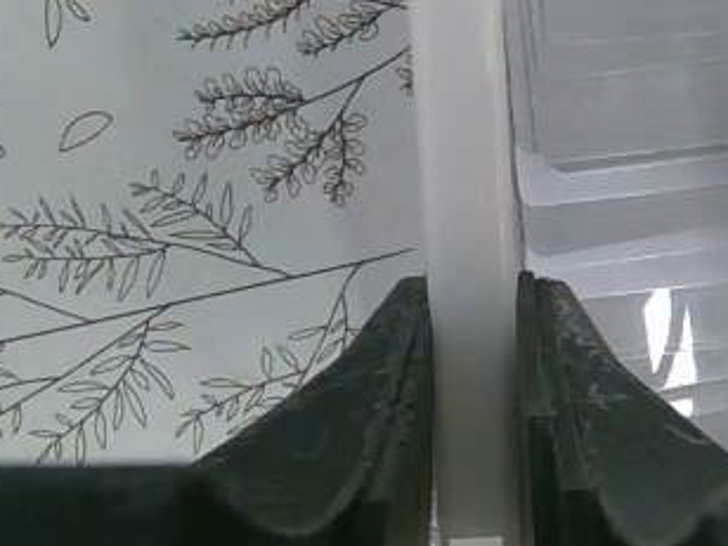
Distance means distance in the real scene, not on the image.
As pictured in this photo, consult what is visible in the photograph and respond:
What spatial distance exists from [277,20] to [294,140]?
0.90 inches

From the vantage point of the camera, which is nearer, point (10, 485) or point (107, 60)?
point (10, 485)

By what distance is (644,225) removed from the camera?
0.622ft

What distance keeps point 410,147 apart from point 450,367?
84 mm

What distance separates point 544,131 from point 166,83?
7.1 centimetres

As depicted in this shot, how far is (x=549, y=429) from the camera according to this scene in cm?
9.0

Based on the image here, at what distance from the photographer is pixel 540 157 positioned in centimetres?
18.8

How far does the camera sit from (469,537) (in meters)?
0.12

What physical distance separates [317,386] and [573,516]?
39 mm

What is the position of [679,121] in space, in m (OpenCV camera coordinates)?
(0.059, -0.028, 0.182)

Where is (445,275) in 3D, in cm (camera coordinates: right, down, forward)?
(1.0, 0.0, 11.8)

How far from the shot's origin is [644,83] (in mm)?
181

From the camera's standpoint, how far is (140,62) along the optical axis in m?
0.19

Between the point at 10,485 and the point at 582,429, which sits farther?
the point at 582,429

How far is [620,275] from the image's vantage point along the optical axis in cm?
19.3

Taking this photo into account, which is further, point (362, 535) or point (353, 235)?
point (353, 235)

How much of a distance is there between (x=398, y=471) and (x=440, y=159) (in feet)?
0.15

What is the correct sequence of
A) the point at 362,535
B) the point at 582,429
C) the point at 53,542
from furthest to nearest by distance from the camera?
the point at 582,429, the point at 362,535, the point at 53,542

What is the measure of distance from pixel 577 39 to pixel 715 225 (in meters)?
0.04

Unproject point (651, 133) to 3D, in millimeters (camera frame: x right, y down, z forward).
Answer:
(54, -26, 183)

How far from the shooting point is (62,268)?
0.675ft

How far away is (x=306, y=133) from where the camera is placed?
195 millimetres

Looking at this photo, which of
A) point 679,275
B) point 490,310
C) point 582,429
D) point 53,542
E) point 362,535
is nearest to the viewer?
point 53,542
